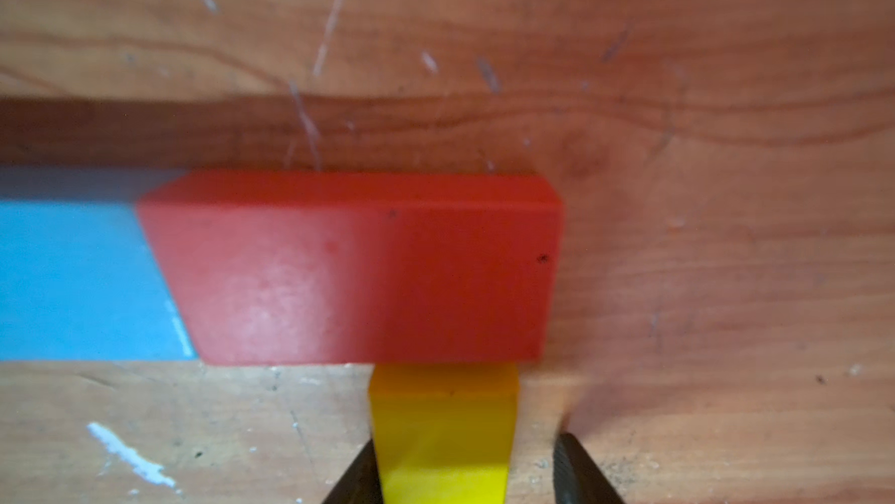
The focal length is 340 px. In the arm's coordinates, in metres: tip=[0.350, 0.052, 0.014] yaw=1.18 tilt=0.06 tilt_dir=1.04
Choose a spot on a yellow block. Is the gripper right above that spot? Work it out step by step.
Yellow block: at (444, 469)
Where the gripper would land: (475, 455)
Offset right in the picture ≈ -0.007 m
Offset up in the picture ≈ 0.015 m (measured in the arm's xy plane; from this camera angle, the point appears below the landing spot)
Picture right, in the arm's axes = (cos(yaw), sin(yaw)) = (cos(1.18), sin(1.18)) = (0.381, 0.925)
Picture up, in the arm's axes = (-sin(yaw), cos(yaw)) = (-0.925, 0.381)
Move = offset right * picture right + offset up * picture up = -0.007 * (0.381, 0.925) + 0.015 * (-0.925, 0.381) = (-0.017, -0.001) m
New position = tip + move = (0.350, 0.052) + (-0.017, -0.001) = (0.333, 0.051) m
Distance to move = sqrt((-0.017)^2 + (-0.001)^2) = 0.017 m
Lined up (within 0.02 m)? 0.017 < 0.02, so yes
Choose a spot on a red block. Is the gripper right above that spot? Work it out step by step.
Red block: at (365, 270)
Where the gripper would land: (475, 455)
Offset right in the picture ≈ -0.019 m
Offset up in the picture ≈ 0.064 m
Picture right, in the arm's axes = (cos(yaw), sin(yaw)) = (cos(1.18), sin(1.18)) = (0.381, 0.925)
Picture up, in the arm's axes = (-sin(yaw), cos(yaw)) = (-0.925, 0.381)
Move = offset right * picture right + offset up * picture up = -0.019 * (0.381, 0.925) + 0.064 * (-0.925, 0.381) = (-0.066, 0.007) m
New position = tip + move = (0.350, 0.052) + (-0.066, 0.007) = (0.284, 0.059) m
Distance to move = sqrt((-0.066)^2 + 0.007^2) = 0.066 m
Lined up (within 0.02 m)? 0.066 >= 0.02, so no
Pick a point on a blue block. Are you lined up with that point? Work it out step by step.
Blue block: at (78, 281)
Where the gripper would land: (475, 455)
Offset right in the picture ≈ -0.062 m
Offset up in the picture ≈ 0.062 m
Picture right, in the arm's axes = (cos(yaw), sin(yaw)) = (cos(1.18), sin(1.18)) = (0.381, 0.925)
Picture up, in the arm's axes = (-sin(yaw), cos(yaw)) = (-0.925, 0.381)
Move = offset right * picture right + offset up * picture up = -0.062 * (0.381, 0.925) + 0.062 * (-0.925, 0.381) = (-0.081, -0.034) m
New position = tip + move = (0.350, 0.052) + (-0.081, -0.034) = (0.269, 0.018) m
Distance to move = sqrt((-0.081)^2 + (-0.034)^2) = 0.088 m
Lined up (within 0.02 m)? 0.088 >= 0.02, so no
